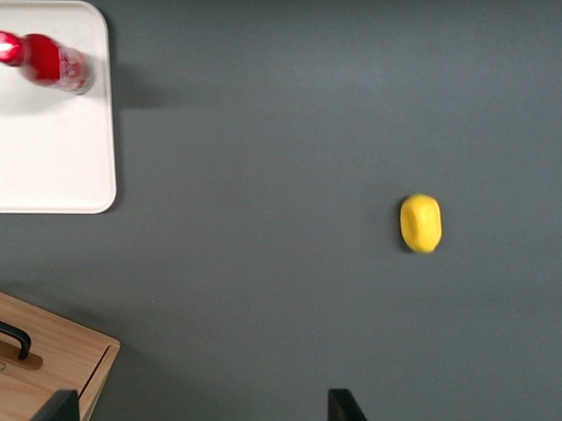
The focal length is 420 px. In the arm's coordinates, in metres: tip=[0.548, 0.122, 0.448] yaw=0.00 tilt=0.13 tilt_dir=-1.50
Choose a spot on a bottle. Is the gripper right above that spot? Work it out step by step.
Bottle: at (39, 58)
Where the gripper would land: (216, 206)
Error right in the image ≈ -0.168 m
Error up in the image ≈ 0.174 m
Image right, in the arm's axes = (cos(yaw), sin(yaw)) = (cos(0.00), sin(0.00)) = (1.000, 0.000)
Image up, in the arm's axes = (-sin(yaw), cos(yaw)) = (0.000, 1.000)
Move = error right * image right + error up * image up = -0.168 * (1.000, 0.000) + 0.174 * (0.000, 1.000) = (-0.168, 0.174) m
Target = tip + move = (0.548, 0.122) + (-0.168, 0.174) = (0.380, 0.296) m
Length of the move = sqrt((-0.168)^2 + 0.174^2) = 0.242 m
Lined up (within 0.02 m)? 0.242 >= 0.02, so no
